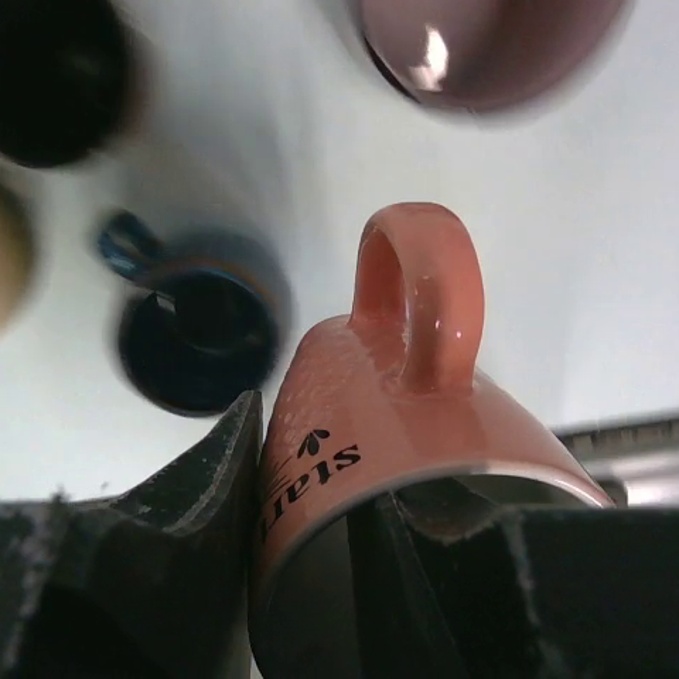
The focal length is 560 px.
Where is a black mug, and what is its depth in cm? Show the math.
Location: (205, 317)
Opposite edges: (166, 410), (203, 230)
Size in pixels = √((203 - 166)² + (410 - 230)²) = 184 px
Real size ≈ 9.3 cm
Distance = focal length · real size / size in pixels = 560 · 9.3 / 184 = 28.3 cm
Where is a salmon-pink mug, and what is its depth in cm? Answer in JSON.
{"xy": [384, 409], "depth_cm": 10.3}
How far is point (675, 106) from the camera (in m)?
0.257
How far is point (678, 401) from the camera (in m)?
0.327
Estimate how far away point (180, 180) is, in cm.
26.9
